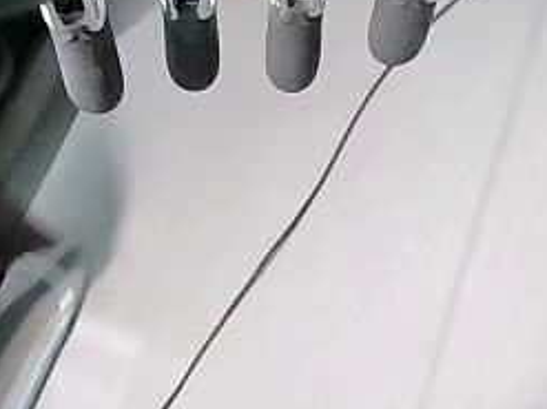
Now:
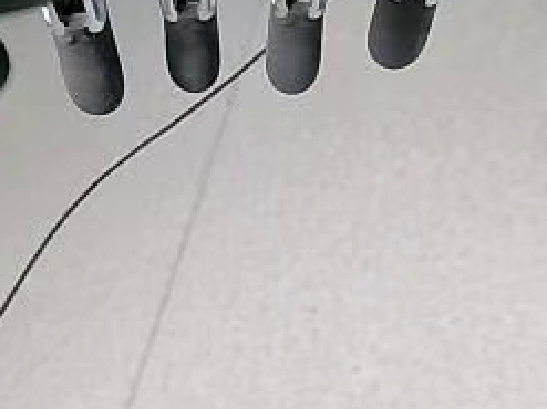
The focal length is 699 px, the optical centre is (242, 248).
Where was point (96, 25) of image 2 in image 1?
on the gripper
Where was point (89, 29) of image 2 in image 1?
on the gripper
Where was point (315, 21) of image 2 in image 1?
on the gripper
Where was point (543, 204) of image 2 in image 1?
out of view
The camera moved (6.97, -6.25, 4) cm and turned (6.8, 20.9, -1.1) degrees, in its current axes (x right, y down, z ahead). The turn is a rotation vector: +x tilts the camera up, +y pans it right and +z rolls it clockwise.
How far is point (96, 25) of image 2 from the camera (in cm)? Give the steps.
In image 1: it moves with the camera, so can't triangulate
Estimated depth ≈ 14.4 cm
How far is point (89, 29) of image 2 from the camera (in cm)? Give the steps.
In image 1: it moves with the camera, so can't triangulate
Estimated depth ≈ 14.4 cm
